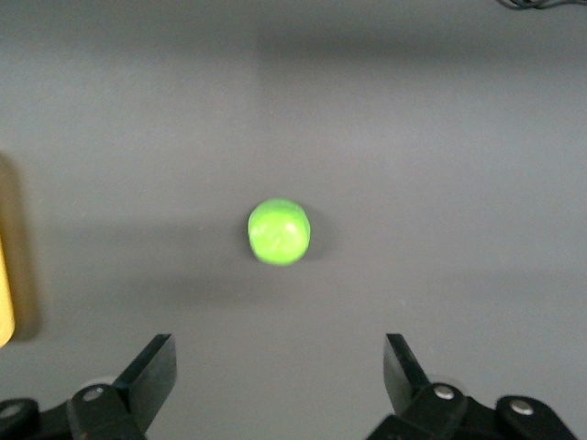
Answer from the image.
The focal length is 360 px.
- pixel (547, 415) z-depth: 9 cm
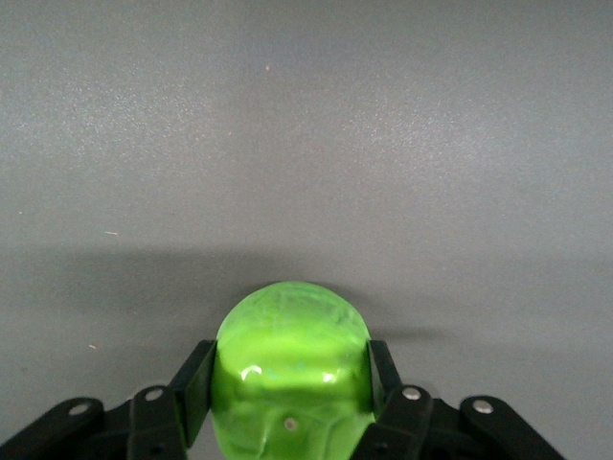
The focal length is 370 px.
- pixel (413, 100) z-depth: 18 cm
